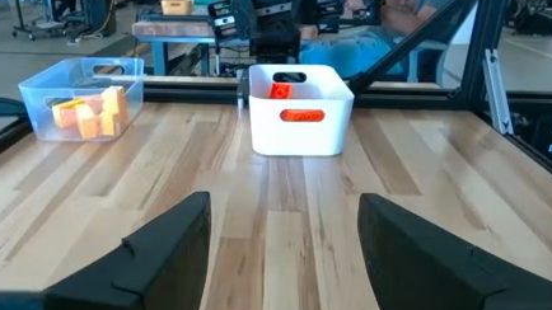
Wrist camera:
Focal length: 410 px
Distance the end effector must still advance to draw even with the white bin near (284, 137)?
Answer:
0.425 m.
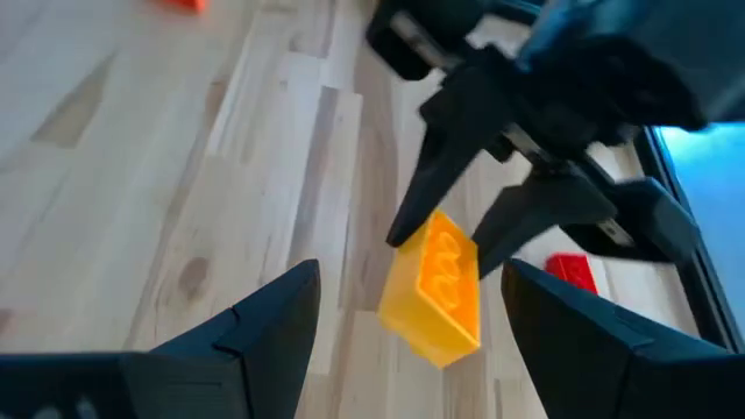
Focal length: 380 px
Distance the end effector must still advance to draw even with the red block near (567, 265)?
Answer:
0.222 m.
